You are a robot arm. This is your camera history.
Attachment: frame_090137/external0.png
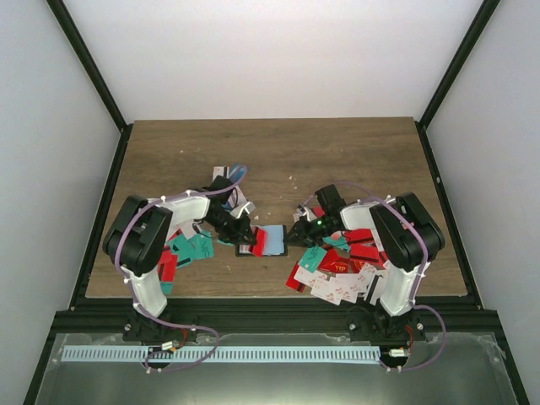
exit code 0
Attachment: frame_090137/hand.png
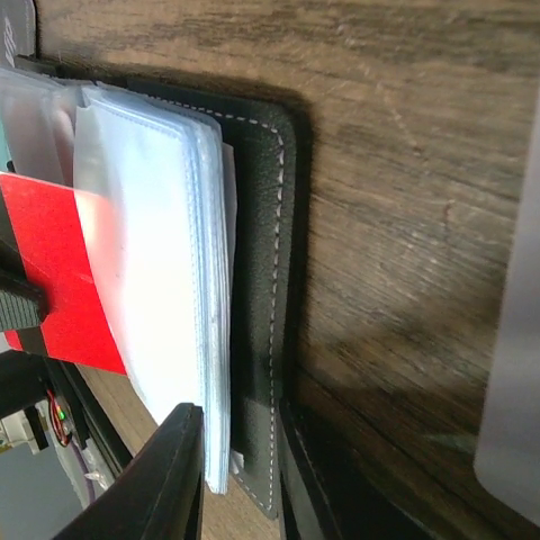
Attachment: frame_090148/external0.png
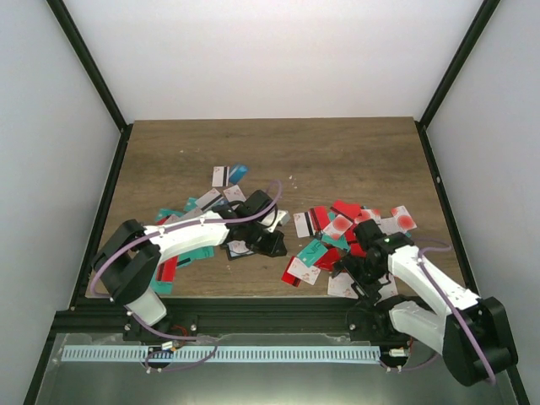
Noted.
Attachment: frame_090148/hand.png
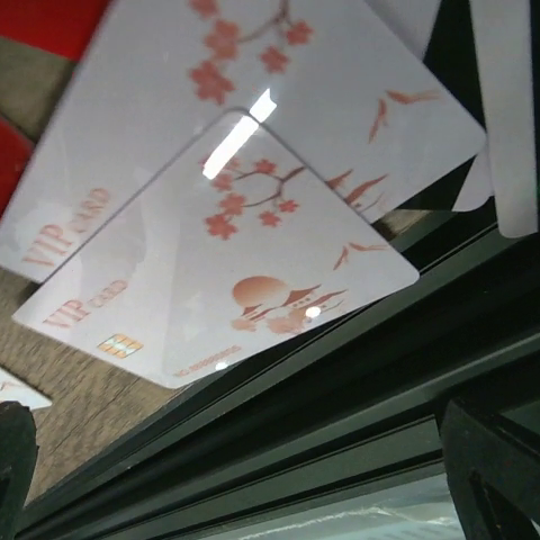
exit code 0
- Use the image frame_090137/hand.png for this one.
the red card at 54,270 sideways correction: 0.060m to the left.
